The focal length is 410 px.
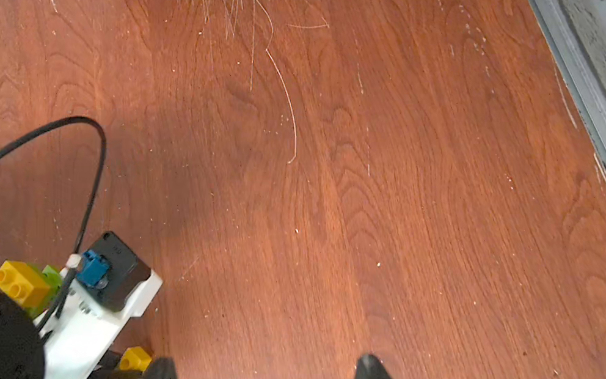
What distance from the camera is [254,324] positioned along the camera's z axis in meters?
0.352

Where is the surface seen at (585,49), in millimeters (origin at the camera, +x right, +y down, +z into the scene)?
(259, -122, 393)

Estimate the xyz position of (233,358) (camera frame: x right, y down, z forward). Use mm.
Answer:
(-59, 127, 347)

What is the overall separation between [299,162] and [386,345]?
0.157m

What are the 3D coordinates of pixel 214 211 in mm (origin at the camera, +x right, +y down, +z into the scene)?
(-82, 17, 371)

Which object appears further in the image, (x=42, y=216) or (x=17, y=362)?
(x=42, y=216)

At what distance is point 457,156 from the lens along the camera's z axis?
1.238 feet

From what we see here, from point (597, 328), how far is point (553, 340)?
3.6cm

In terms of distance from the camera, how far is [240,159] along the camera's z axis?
38.0 cm

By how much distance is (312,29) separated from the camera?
40.3cm

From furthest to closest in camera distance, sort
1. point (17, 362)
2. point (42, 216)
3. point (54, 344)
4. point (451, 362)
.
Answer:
point (42, 216) → point (451, 362) → point (54, 344) → point (17, 362)

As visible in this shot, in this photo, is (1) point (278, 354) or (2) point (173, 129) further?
(2) point (173, 129)

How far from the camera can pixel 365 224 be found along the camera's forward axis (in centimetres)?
36.6

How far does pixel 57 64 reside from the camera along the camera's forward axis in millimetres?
409

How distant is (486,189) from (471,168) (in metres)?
0.020

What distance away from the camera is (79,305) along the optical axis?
231mm

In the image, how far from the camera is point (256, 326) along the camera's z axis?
1.153ft

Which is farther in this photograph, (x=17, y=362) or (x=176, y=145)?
(x=176, y=145)

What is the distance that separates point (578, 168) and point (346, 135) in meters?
0.200

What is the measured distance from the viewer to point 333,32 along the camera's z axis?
402 millimetres

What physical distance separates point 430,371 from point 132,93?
1.162 ft

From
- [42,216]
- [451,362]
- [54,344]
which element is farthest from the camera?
[42,216]

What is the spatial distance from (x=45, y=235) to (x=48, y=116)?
0.377ft
